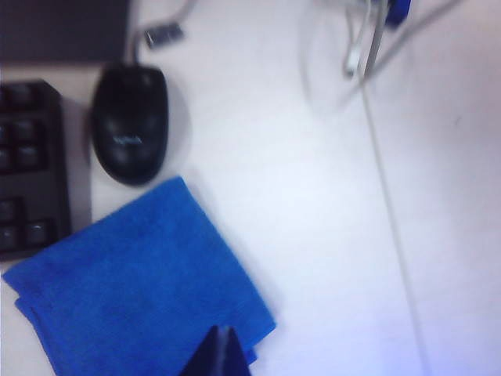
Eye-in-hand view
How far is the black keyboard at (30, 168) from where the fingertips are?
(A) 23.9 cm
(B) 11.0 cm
(A)
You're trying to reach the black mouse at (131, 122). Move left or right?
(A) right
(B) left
(B)
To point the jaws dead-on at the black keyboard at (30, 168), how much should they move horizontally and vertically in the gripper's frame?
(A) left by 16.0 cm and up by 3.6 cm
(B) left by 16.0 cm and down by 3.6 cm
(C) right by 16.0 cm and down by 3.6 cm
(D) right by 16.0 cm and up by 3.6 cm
(B)
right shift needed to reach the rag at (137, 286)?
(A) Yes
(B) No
(B)
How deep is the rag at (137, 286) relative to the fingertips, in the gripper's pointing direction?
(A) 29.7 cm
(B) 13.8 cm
(B)
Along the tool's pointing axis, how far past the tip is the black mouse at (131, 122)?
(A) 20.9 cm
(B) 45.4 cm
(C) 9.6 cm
(A)
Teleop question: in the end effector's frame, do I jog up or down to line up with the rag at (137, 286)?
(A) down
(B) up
(A)
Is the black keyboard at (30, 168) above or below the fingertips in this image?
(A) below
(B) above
(B)
